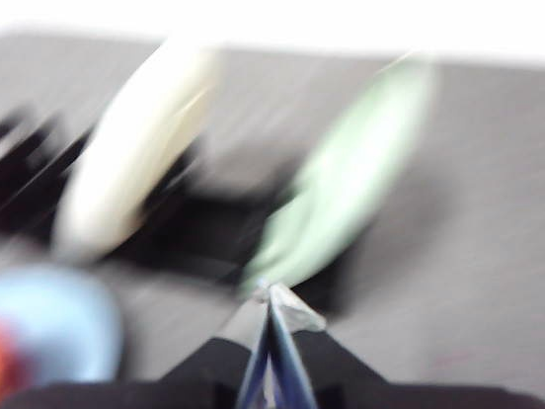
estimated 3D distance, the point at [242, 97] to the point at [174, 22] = 28.4 centimeters.
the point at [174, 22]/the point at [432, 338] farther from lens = The point at [174, 22].
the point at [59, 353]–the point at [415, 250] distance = 31.2 centimeters.
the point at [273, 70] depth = 70.1 centimeters.
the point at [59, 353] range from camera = 34.9 centimeters.
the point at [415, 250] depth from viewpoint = 40.8 centimeters.
